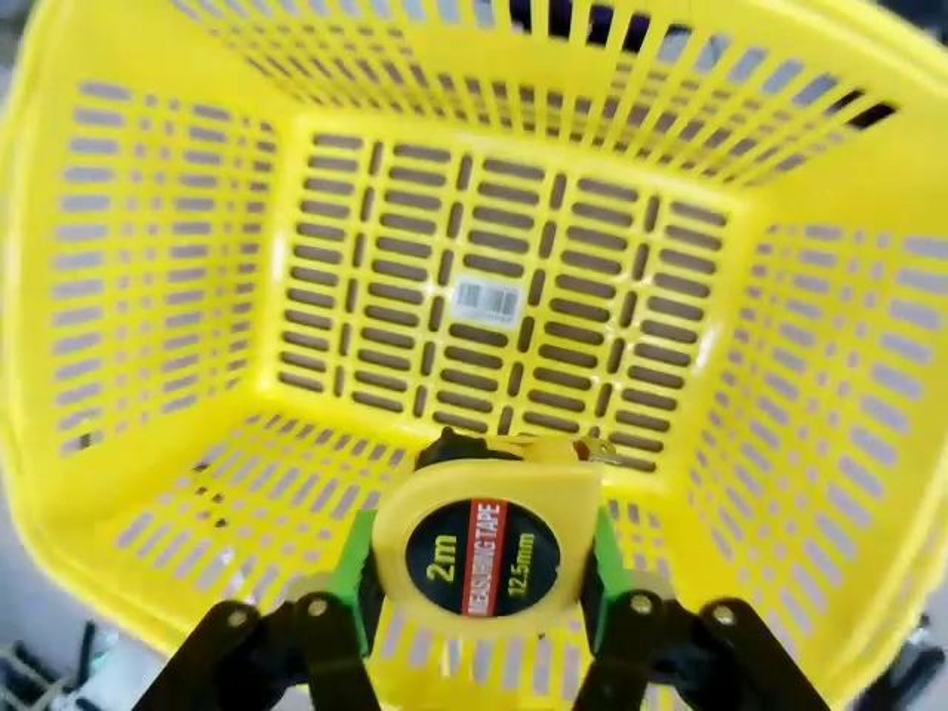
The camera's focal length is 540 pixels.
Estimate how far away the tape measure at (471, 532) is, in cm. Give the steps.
True size ≈ 4.9 cm
Opposite edges: (374, 525), (591, 542)
Size in the image = √((591 − 374)² + (542 − 525)²) = 218 px
Distance from the camera = focal length × true size / size in the image = 540 × 4.9 / 218 = 12.1 cm
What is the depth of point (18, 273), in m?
0.151
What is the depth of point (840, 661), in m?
0.136
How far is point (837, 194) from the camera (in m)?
0.181
